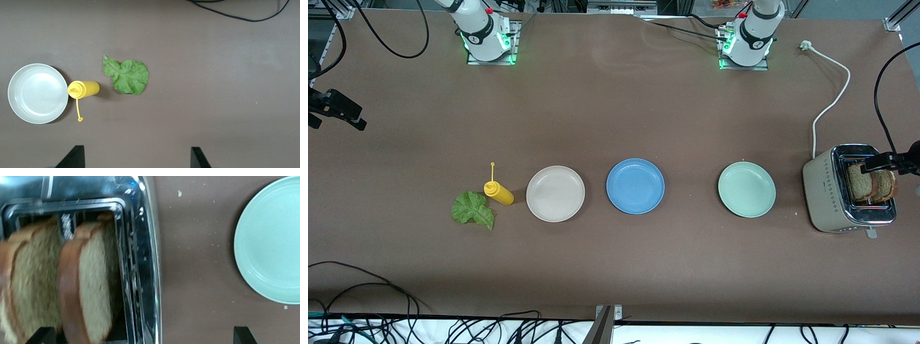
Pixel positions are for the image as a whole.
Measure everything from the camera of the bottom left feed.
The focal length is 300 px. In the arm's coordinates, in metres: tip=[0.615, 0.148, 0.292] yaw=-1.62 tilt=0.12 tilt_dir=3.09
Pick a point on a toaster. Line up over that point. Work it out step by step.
Toaster: pixel (147, 261)
Where the gripper would land: (153, 258)
Offset right in the image ≈ -0.006 m
Offset up in the image ≈ -0.001 m
Image right, in the arm's axes = (cos(yaw), sin(yaw)) = (cos(-1.62), sin(-1.62)) = (-0.049, -0.999)
Image up, in the arm's axes = (-sin(yaw), cos(yaw)) = (0.999, -0.049)
Move = offset right × image right + offset up × image up = -0.006 × (-0.049, -0.999) + (-0.001) × (0.999, -0.049) = (-0.001, 0.006) m
Target = tip + move = (0.615, 0.148) + (-0.001, 0.006) = (0.614, 0.154) m
Distance to move = √((-0.001)² + 0.006²) = 0.006 m
Lined up before moving (within 0.02 m)? 0.006 < 0.02, so yes
